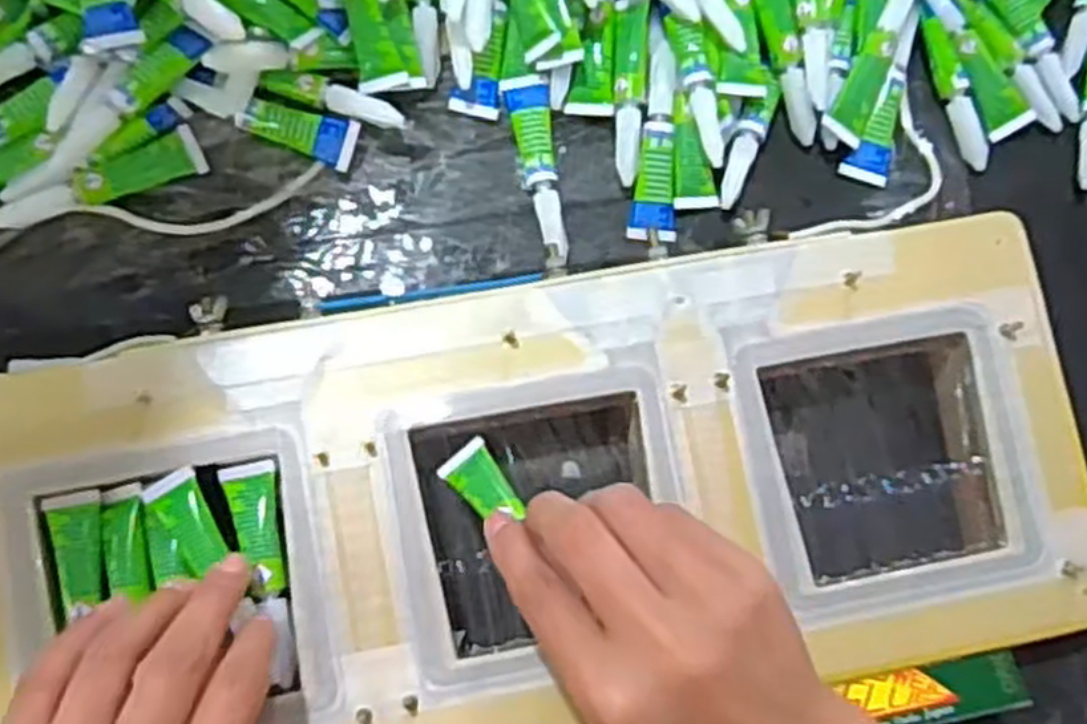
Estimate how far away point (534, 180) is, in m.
0.422
